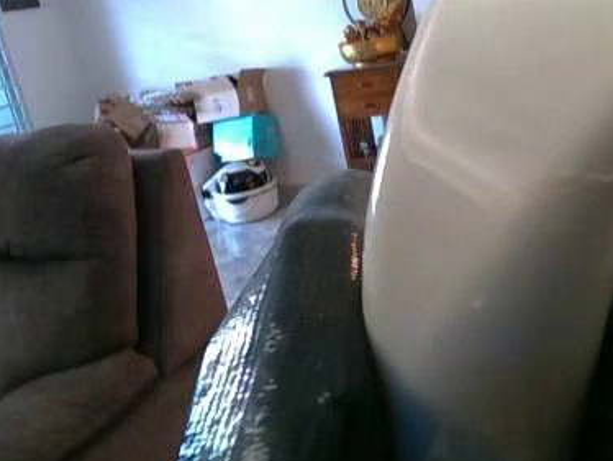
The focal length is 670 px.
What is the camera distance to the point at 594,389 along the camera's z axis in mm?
62

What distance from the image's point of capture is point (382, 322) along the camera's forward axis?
62 millimetres

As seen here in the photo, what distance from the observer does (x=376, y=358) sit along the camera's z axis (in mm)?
63

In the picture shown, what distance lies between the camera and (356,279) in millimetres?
67

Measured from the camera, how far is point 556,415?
6.2 centimetres

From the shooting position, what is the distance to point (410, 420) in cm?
6.2
